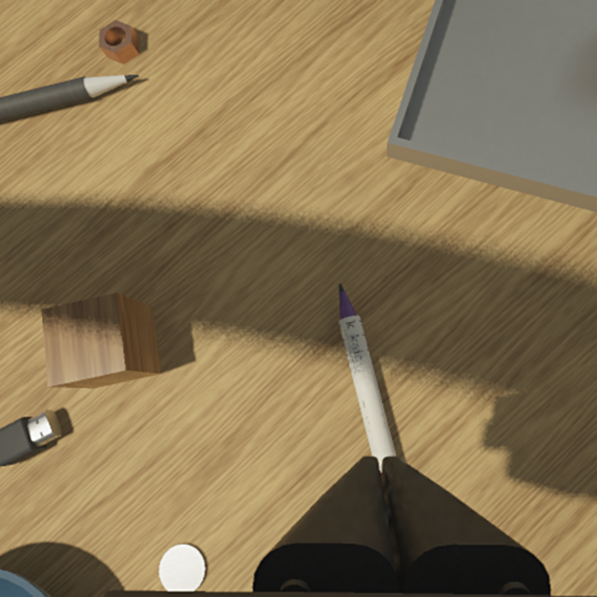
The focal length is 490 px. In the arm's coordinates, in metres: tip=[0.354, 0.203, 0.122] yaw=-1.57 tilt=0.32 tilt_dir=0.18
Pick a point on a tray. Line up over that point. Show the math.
Tray: pixel (581, 112)
Going straight down, the gripper lands at: (380, 445)
Error right in the image ≈ 0.107 m
Error up in the image ≈ 0.170 m
Image right, in the arm's axes = (cos(yaw), sin(yaw)) = (cos(-1.57), sin(-1.57)) = (0.001, -1.000)
Image up, in the arm's axes = (-sin(yaw), cos(yaw)) = (1.000, 0.001)
Move = error right × image right + error up × image up = 0.107 × (0.001, -1.000) + 0.170 × (1.000, 0.001) = (0.170, -0.107) m
Target = tip + move = (0.354, 0.203) + (0.170, -0.107) = (0.524, 0.096) m
Length of the move = √(0.170² + (-0.107)²) = 0.201 m
Lined up already (within 0.02 m)? 0.201 ≥ 0.02, so no
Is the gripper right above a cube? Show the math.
Cube: pixel (100, 342)
Going straight down, the gripper lands at: (380, 445)
Error right in the image ≈ -0.125 m
Error up in the image ≈ 0.044 m
Image right, in the arm's axes = (cos(yaw), sin(yaw)) = (cos(-1.57), sin(-1.57)) = (0.001, -1.000)
Image up, in the arm's axes = (-sin(yaw), cos(yaw)) = (1.000, 0.001)
Move = error right × image right + error up × image up = -0.125 × (0.001, -1.000) + 0.044 × (1.000, 0.001) = (0.044, 0.125) m
Target = tip + move = (0.354, 0.203) + (0.044, 0.125) = (0.398, 0.328) m
Length of the move = √(0.044² + 0.125²) = 0.133 m
Lined up (within 0.02 m)? 0.133 ≥ 0.02, so no
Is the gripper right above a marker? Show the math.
Marker: pixel (31, 102)
Going straight down, the gripper lands at: (380, 445)
Error right in the image ≈ -0.196 m
Error up in the image ≈ 0.183 m
Image right, in the arm's axes = (cos(yaw), sin(yaw)) = (cos(-1.57), sin(-1.57)) = (0.001, -1.000)
Image up, in the arm's axes = (-sin(yaw), cos(yaw)) = (1.000, 0.001)
Move = error right × image right + error up × image up = -0.196 × (0.001, -1.000) + 0.183 × (1.000, 0.001) = (0.183, 0.196) m
Target = tip + move = (0.354, 0.203) + (0.183, 0.196) = (0.537, 0.399) m
Length of the move = √(0.183² + 0.196²) = 0.268 m
Lined up (within 0.02 m)? 0.268 ≥ 0.02, so no
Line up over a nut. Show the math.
Nut: pixel (117, 35)
Going straight down, the gripper lands at: (380, 445)
Error right in the image ≈ -0.154 m
Error up in the image ≈ 0.230 m
Image right, in the arm's axes = (cos(yaw), sin(yaw)) = (cos(-1.57), sin(-1.57)) = (0.001, -1.000)
Image up, in the arm's axes = (-sin(yaw), cos(yaw)) = (1.000, 0.001)
Move = error right × image right + error up × image up = -0.154 × (0.001, -1.000) + 0.230 × (1.000, 0.001) = (0.230, 0.154) m
Target = tip + move = (0.354, 0.203) + (0.230, 0.154) = (0.584, 0.357) m
Length of the move = √(0.230² + 0.154²) = 0.277 m
Lined up already (within 0.02 m)? 0.277 ≥ 0.02, so no
